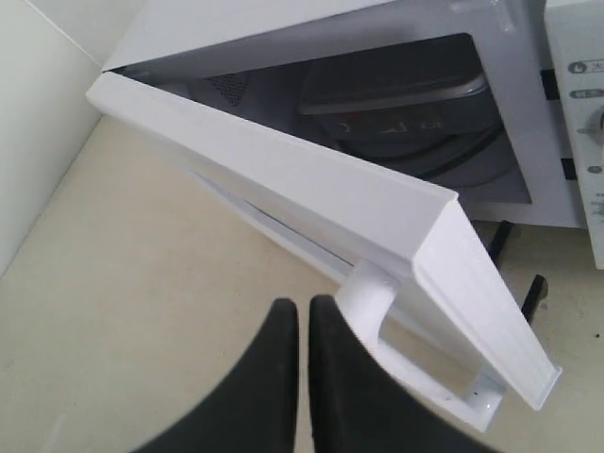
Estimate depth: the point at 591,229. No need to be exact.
approx. 0.30 m
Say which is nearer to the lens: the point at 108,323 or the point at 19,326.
the point at 108,323
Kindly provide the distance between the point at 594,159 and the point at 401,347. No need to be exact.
approx. 0.24 m
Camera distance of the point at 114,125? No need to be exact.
approx. 1.02 m
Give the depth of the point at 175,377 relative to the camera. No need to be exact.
approx. 0.54 m
